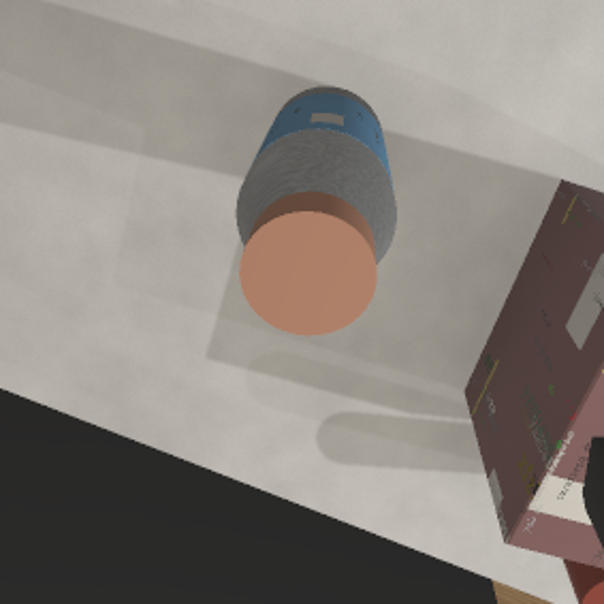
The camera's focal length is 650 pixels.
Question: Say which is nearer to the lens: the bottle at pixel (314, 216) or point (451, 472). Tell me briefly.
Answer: The bottle at pixel (314, 216) is nearer the lens.

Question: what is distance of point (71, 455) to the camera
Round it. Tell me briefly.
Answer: That's 74 cm.

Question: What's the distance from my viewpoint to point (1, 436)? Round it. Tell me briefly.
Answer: Approximately 73 cm.

